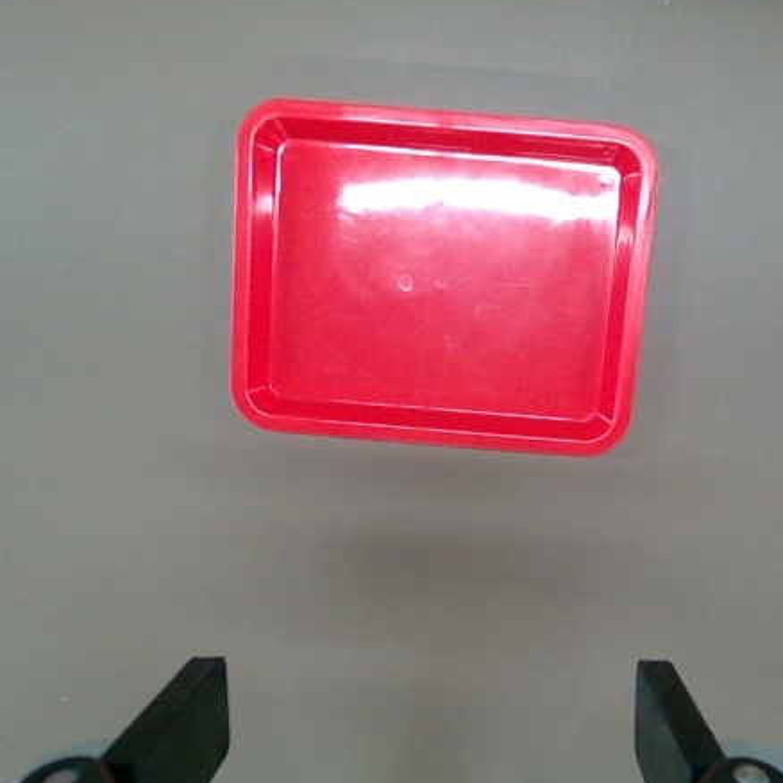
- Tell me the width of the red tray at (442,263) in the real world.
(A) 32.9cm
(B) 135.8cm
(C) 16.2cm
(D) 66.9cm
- (A)
